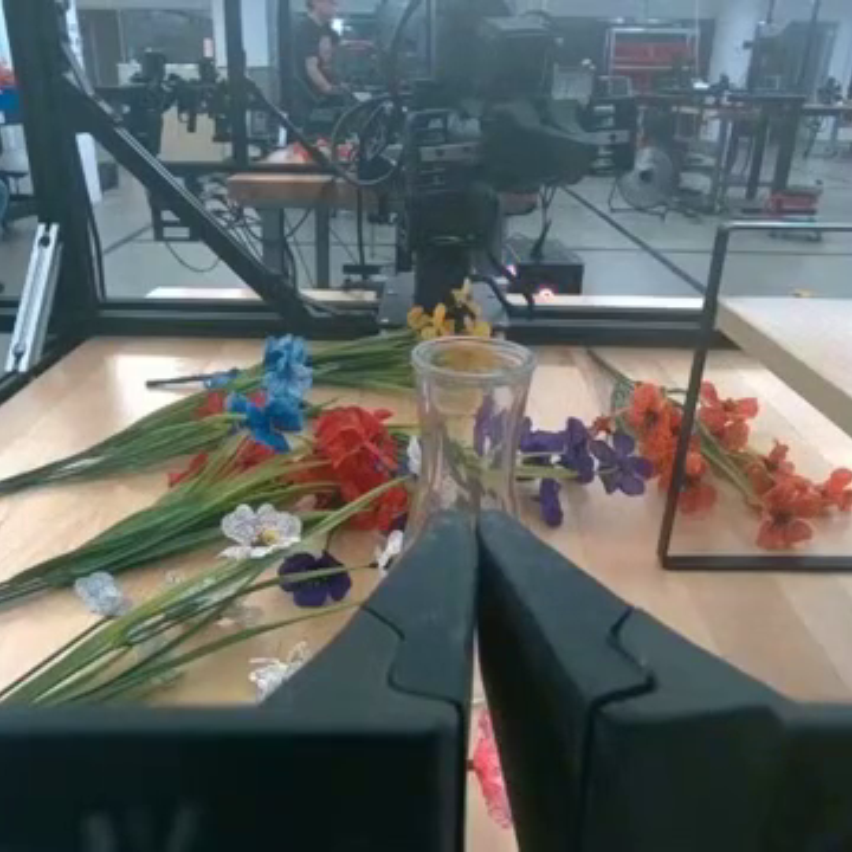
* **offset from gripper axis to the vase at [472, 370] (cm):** right: 1, then down: 3
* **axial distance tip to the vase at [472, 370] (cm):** 18
